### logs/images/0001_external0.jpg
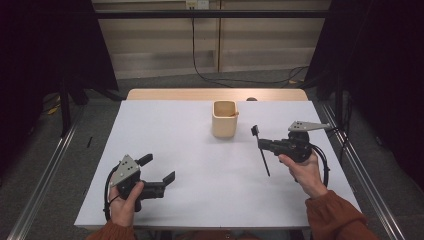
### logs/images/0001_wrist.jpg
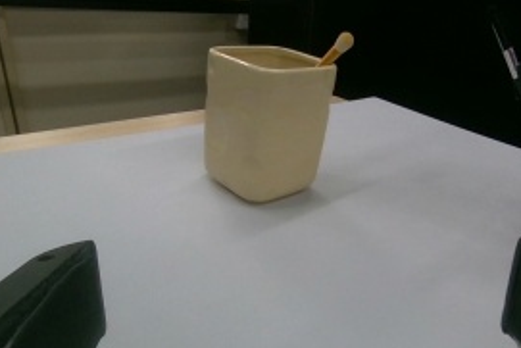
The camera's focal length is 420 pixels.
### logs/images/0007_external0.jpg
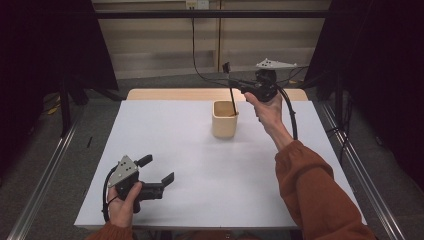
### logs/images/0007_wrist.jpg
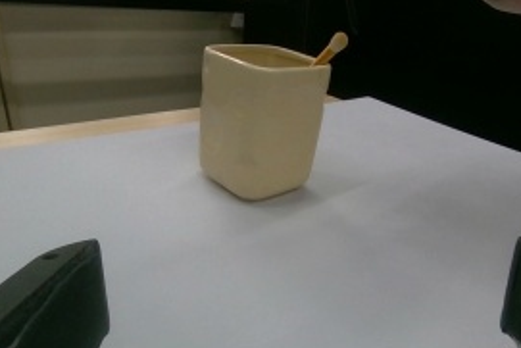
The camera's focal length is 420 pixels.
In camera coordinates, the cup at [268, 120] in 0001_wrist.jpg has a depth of 304 millimeters.
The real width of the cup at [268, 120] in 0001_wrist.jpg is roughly 98 millimeters.
